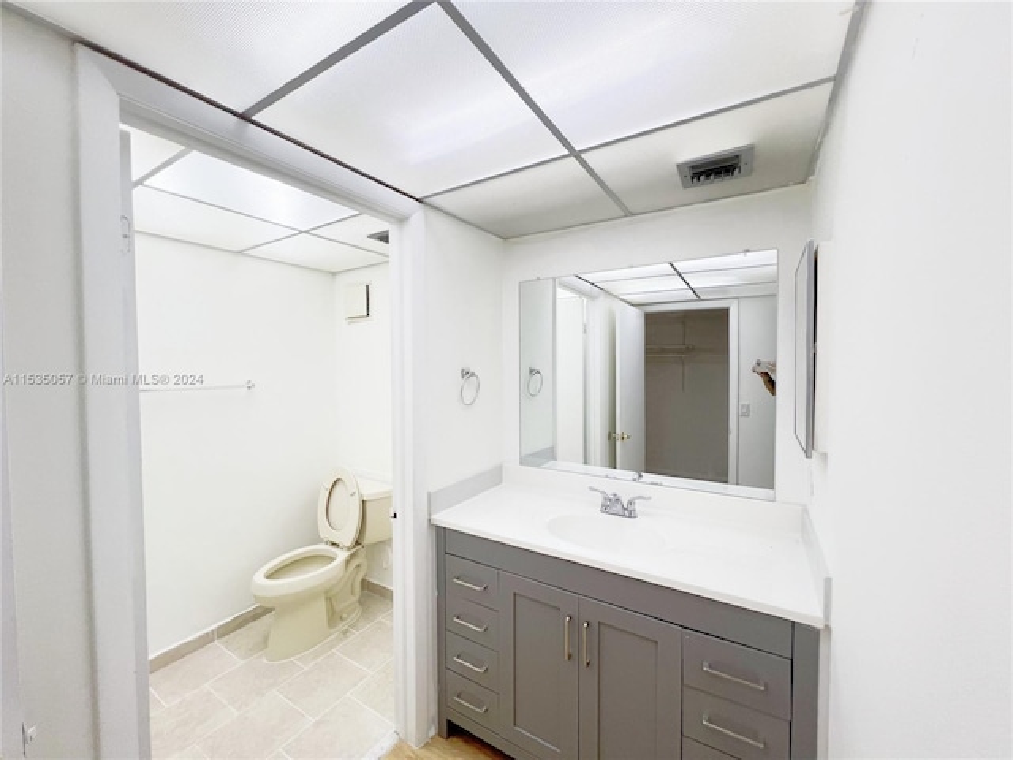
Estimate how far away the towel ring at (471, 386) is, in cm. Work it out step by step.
Edges: (470, 368), (468, 406)
Real span ≈ 18.0 cm
Span in pixels = √((470 − 468)² + (406 − 368)²) = 38 px
Focal length ≈ 410 px
Depth = focal length × real span ÷ span in pixels = 410 × 18.0 ÷ 38 = 194.2 cm
